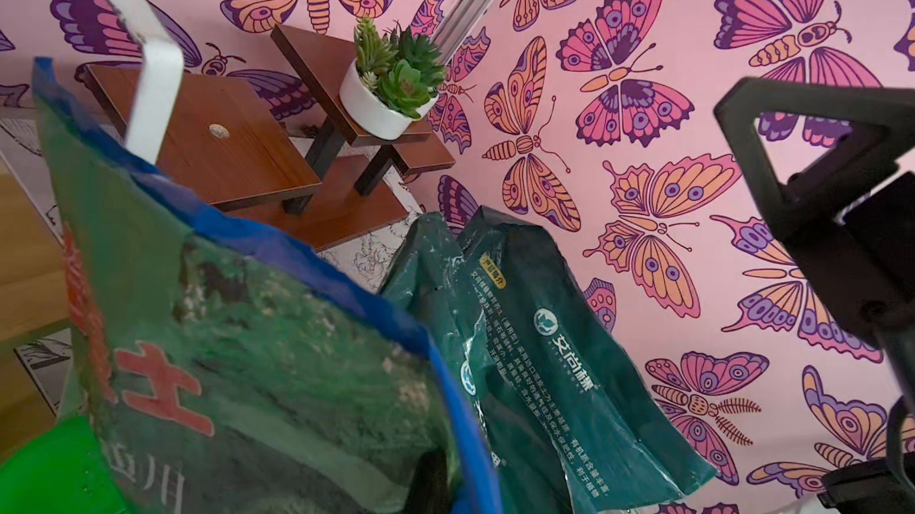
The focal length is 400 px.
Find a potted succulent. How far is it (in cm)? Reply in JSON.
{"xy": [394, 75], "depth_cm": 38.4}
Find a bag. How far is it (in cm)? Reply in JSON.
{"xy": [572, 423], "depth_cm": 28.0}
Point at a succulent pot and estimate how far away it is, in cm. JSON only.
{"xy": [375, 117], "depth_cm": 39.4}
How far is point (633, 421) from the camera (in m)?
0.268
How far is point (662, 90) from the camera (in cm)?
61.0
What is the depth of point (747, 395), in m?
0.615
